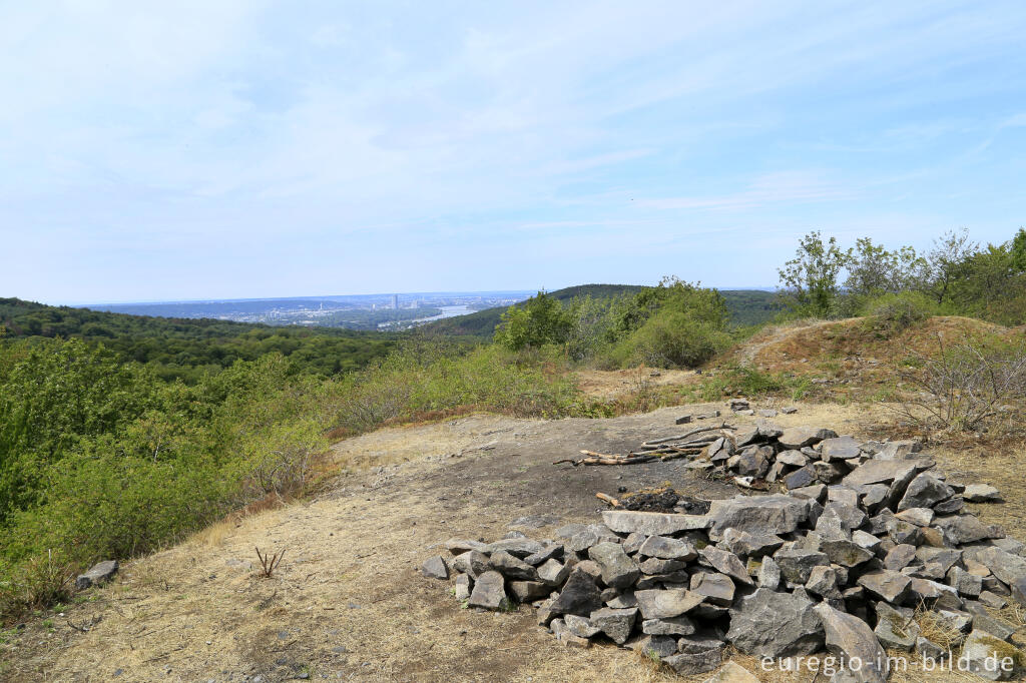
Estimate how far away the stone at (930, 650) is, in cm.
387.7
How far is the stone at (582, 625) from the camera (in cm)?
452.3
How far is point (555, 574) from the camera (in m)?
5.05
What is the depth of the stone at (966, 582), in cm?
451.2
